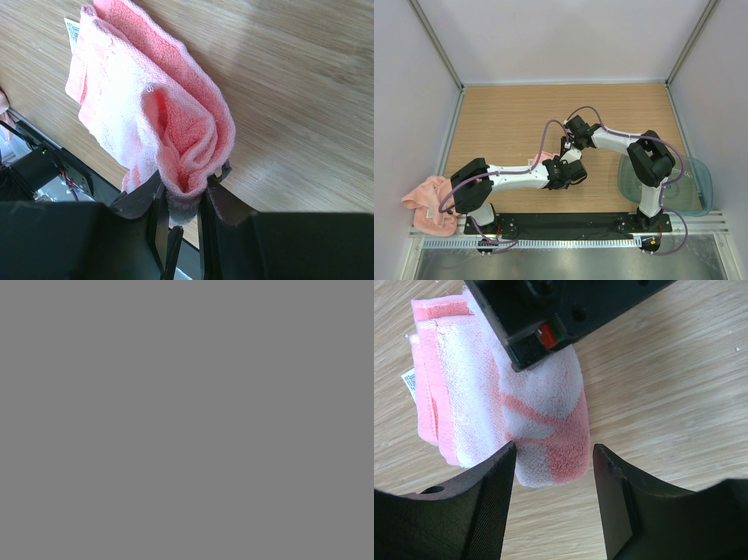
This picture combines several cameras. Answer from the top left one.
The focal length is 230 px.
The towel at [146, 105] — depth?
About 12.9 cm.
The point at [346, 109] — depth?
About 10.5 cm.
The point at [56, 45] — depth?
About 21.6 cm.
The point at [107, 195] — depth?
About 38.3 cm.
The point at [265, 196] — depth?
About 17.0 cm.
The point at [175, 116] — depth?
About 13.0 cm.
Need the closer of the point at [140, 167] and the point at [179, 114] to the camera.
The point at [179, 114].
